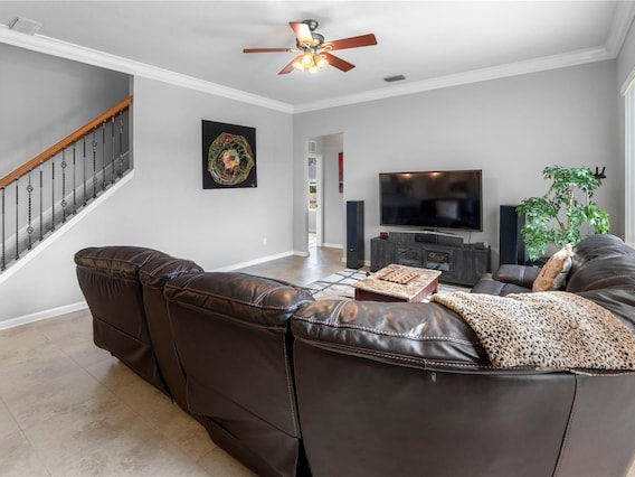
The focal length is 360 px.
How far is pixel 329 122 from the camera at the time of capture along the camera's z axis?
6.28m

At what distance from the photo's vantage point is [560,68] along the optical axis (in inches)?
174

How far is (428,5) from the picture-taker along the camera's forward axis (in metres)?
3.09

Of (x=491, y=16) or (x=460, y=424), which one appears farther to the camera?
(x=491, y=16)

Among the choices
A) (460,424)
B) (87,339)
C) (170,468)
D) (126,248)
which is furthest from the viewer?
(87,339)

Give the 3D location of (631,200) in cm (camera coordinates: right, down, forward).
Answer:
(298, -36, 358)

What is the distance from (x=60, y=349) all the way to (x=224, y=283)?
239 cm

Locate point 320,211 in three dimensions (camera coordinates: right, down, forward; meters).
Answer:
(0.05, -0.62, 8.28)

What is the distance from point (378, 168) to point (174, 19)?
3565 millimetres

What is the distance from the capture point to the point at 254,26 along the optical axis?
338cm

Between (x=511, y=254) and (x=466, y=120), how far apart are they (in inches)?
75.5

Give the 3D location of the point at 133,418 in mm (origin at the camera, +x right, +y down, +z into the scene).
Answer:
(-1041, 1015, 2005)

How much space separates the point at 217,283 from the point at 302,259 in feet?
17.1

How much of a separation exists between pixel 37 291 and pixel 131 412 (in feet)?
7.80

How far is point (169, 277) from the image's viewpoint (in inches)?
67.0

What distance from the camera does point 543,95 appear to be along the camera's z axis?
178 inches

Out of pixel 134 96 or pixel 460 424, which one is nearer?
pixel 460 424

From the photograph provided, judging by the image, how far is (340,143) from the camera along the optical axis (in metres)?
7.97

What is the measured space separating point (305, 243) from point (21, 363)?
4792mm

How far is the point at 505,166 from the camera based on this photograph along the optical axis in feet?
15.8

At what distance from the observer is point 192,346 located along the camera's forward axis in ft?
5.07

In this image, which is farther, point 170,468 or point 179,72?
point 179,72

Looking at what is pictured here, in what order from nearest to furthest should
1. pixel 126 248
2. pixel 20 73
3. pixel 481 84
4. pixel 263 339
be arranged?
1. pixel 263 339
2. pixel 126 248
3. pixel 20 73
4. pixel 481 84
